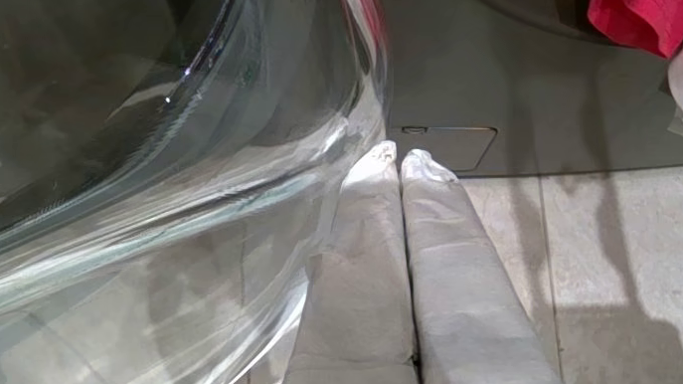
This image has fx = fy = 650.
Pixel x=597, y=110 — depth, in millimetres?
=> It's roughly 565 mm from the lens.
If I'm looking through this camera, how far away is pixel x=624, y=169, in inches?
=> 28.9 in, roughly.
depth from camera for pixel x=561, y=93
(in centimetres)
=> I'd estimate 54.2 cm.
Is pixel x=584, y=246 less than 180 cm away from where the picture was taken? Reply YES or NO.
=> YES
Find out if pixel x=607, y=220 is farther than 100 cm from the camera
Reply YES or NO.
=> NO
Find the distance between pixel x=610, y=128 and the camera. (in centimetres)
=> Estimated at 59.6 cm.
